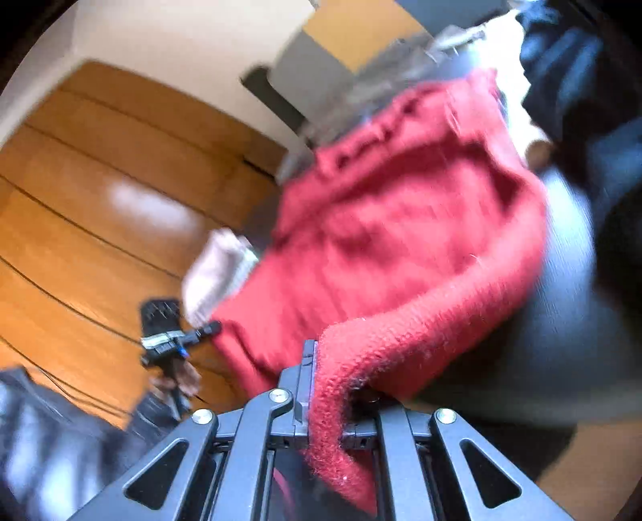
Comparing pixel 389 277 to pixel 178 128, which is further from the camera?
pixel 178 128

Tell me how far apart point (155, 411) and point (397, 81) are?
3.273ft

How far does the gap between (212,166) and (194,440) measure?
5.011 ft

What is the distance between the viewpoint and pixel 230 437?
60 mm

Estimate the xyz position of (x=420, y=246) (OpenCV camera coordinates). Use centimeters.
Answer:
(7.2, -2.4, 16.5)

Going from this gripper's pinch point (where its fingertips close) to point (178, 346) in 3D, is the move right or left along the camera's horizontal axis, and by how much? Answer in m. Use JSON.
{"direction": "left", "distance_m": 0.196}

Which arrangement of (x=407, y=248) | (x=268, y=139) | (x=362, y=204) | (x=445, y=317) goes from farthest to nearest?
1. (x=268, y=139)
2. (x=362, y=204)
3. (x=407, y=248)
4. (x=445, y=317)

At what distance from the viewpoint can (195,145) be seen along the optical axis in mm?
1198

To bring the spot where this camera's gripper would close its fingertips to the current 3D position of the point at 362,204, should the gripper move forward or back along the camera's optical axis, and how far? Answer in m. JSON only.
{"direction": "forward", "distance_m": 0.103}

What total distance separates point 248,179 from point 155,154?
61.7cm

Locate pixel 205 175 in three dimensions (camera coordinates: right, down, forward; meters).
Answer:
(-0.664, -0.607, 1.229)

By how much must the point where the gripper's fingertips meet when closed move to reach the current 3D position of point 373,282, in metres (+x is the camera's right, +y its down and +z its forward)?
(0.041, -0.035, 0.061)

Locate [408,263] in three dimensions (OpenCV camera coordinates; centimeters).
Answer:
(6.3, -1.2, 17.0)

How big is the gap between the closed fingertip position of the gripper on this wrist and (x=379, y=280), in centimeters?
8.1

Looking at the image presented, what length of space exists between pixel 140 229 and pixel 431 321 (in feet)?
4.506

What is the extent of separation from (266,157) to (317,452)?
65.18 inches

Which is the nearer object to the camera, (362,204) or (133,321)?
(362,204)

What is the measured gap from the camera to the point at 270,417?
0.224ft

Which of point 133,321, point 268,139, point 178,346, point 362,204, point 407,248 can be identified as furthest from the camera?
point 268,139

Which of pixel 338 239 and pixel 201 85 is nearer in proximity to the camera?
pixel 338 239

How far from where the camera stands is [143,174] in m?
1.023

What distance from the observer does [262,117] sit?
52.74 inches

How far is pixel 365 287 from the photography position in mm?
194

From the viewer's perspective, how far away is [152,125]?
103.3 centimetres

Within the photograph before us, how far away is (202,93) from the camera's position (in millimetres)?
1152

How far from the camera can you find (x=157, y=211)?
3.503 ft

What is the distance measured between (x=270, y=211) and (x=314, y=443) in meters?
0.685
